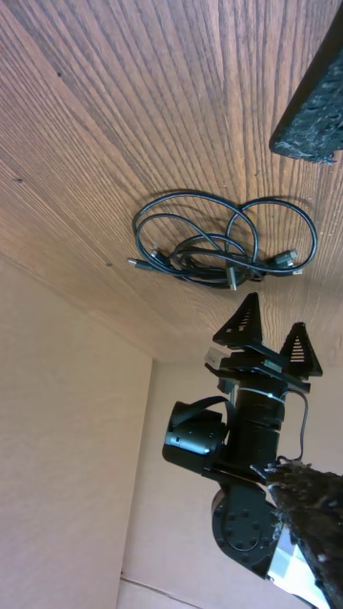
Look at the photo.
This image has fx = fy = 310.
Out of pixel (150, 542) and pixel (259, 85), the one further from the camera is pixel (150, 542).
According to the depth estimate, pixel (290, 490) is 7.9 centimeters from the camera.
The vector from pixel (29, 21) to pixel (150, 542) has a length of 119.6 centimeters.
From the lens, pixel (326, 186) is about 29.5 centimeters away.
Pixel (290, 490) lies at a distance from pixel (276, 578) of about 31.0 centimeters.
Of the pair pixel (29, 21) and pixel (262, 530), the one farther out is pixel (262, 530).
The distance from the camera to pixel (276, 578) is 29.3 centimeters.
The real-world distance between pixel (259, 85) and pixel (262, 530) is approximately 39.9 centimeters.
